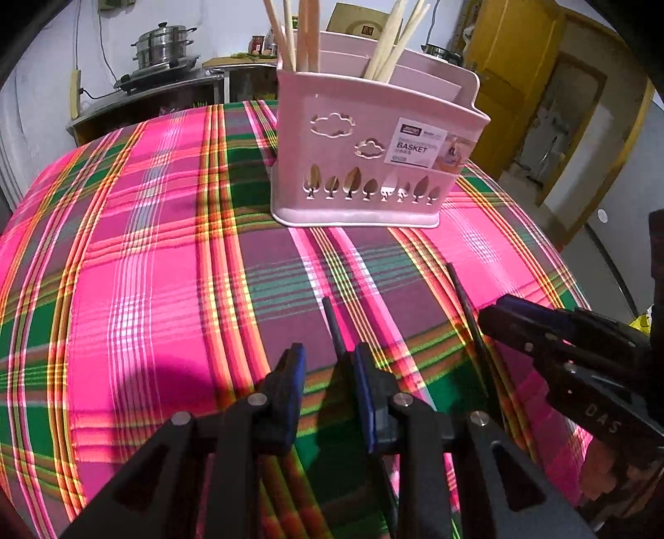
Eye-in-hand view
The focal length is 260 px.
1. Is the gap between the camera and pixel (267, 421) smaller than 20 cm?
yes
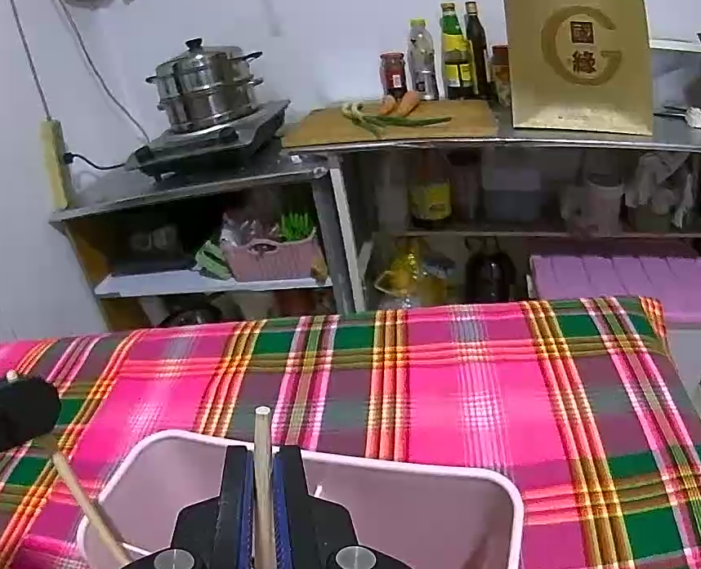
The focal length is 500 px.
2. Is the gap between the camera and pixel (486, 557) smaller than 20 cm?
yes
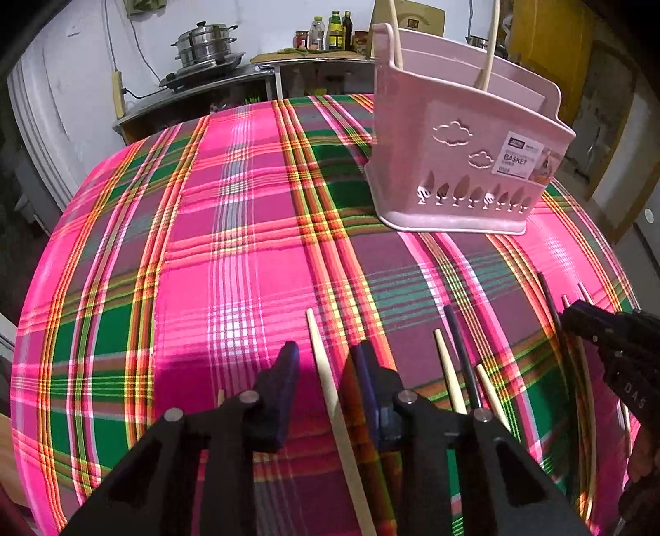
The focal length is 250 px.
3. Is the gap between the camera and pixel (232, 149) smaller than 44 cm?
yes
